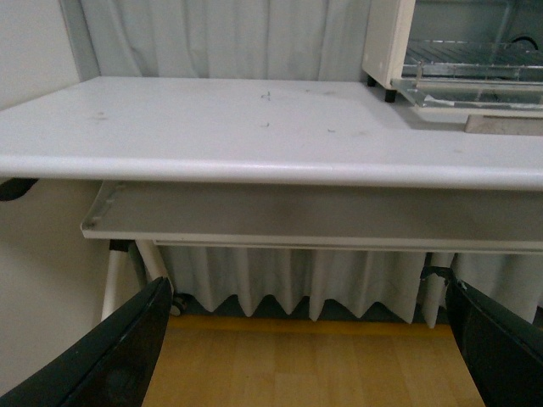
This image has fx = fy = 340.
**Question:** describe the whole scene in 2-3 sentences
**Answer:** A white table with a bare top stands over a wood-look floor, with a pale curtain behind and below it. At the upper right, part of a cream appliance with a wire rack and an open front sits on the tabletop. Two dark gripper fingers come in from the bottom corners and aren't holding anything.

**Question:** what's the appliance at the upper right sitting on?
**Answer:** It's on a white tabletop.

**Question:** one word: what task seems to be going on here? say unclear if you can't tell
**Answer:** Unclear

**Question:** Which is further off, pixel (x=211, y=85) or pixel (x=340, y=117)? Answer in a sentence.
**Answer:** Of pixel (x=211, y=85) and pixel (x=340, y=117), the one farther from the camera is pixel (x=211, y=85).

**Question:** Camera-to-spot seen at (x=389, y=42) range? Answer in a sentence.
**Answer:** Relative to the camera, the spot seen at (x=389, y=42) sits at a depth of 20.3 in.

